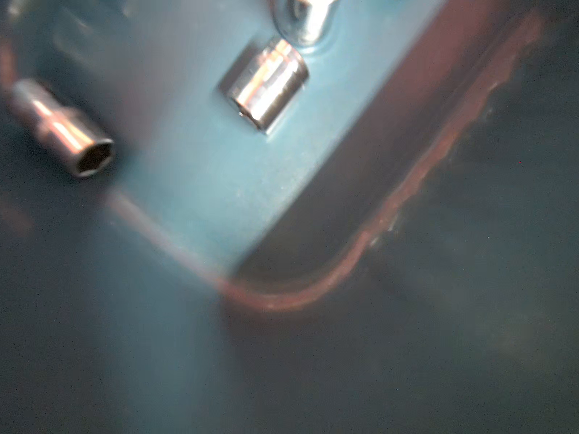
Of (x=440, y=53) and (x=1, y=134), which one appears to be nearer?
(x=1, y=134)

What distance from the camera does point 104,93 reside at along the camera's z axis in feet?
0.260

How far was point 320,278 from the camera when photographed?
0.309ft

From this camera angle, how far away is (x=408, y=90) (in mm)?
89

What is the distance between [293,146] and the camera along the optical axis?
8.8 centimetres

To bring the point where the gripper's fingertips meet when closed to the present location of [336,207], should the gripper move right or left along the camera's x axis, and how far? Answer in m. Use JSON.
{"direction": "right", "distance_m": 0.023}

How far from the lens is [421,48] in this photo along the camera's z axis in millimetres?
88

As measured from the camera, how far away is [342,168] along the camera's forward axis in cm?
9.1

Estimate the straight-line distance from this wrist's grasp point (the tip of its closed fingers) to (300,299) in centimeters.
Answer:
2.3

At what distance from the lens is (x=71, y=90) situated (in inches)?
3.07

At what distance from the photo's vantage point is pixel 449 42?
0.089m

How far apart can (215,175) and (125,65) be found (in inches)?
1.79

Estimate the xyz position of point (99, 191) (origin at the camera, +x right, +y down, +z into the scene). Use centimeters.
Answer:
(-6.7, -0.8, 8.2)

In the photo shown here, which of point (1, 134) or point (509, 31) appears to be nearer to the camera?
point (1, 134)

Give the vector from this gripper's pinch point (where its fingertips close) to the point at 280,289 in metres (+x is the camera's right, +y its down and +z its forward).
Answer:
(0.002, -0.024, -0.002)

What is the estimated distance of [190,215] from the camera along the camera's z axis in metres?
0.088

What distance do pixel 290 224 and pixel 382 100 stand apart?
5.3 centimetres

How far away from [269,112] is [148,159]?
1.82 inches

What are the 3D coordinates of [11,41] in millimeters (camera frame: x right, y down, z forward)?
(-88, -52, 71)

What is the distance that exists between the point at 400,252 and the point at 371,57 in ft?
0.211

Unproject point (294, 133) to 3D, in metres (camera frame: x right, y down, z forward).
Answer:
(0.002, -0.028, 0.088)

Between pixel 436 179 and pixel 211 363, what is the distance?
9.2 cm

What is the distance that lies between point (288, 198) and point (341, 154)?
2.5 cm
